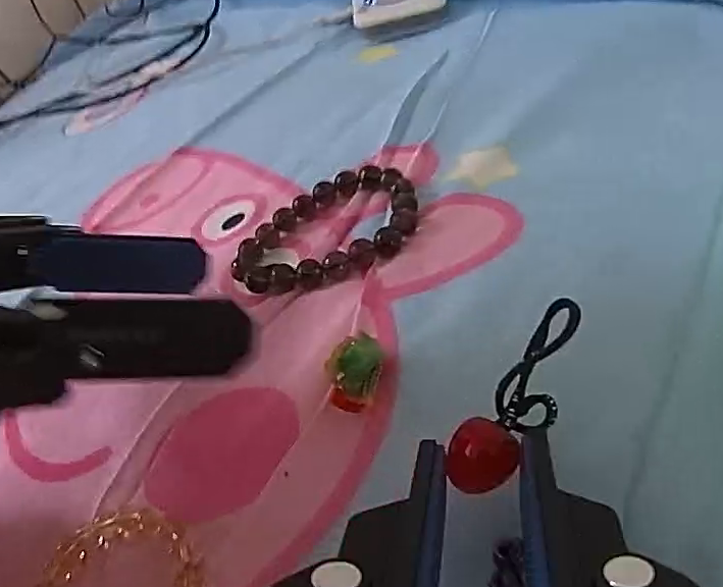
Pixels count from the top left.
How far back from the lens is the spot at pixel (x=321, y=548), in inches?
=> 5.4
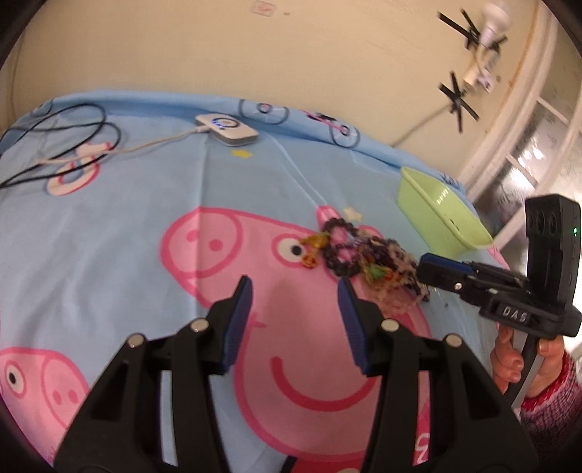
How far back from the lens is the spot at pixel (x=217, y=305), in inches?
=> 3.5
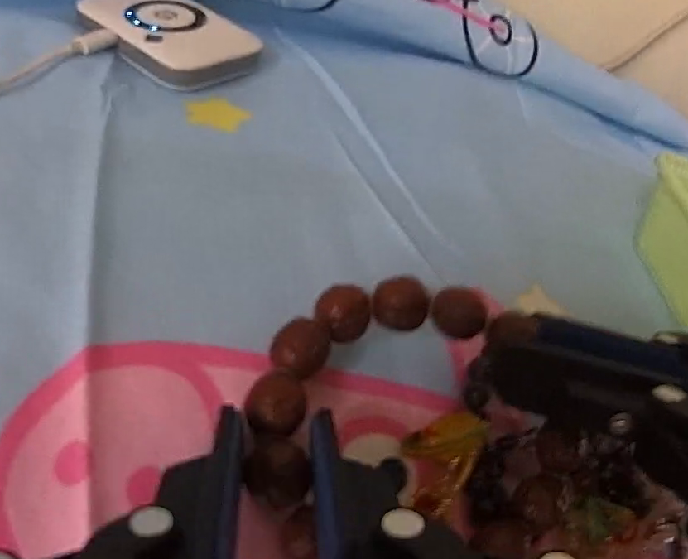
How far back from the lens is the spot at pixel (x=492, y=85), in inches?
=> 12.4
